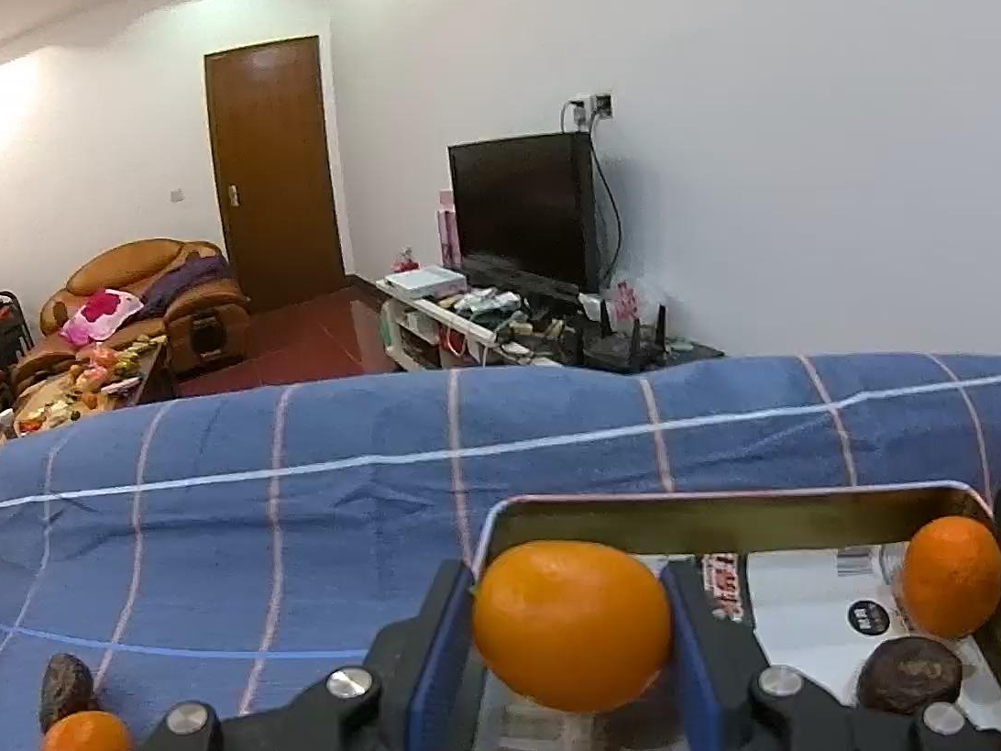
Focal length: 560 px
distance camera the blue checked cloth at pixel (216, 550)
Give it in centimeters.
22.8
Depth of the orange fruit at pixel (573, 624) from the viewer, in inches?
3.7
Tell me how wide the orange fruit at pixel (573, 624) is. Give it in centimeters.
3.7
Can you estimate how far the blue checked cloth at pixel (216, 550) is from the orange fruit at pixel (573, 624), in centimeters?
21.6
